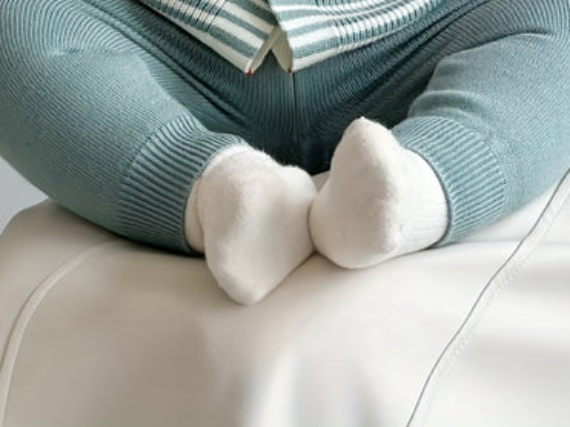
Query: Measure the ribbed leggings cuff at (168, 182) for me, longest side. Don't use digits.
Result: eight centimetres
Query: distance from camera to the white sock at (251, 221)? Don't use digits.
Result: one hundred thirty-three centimetres
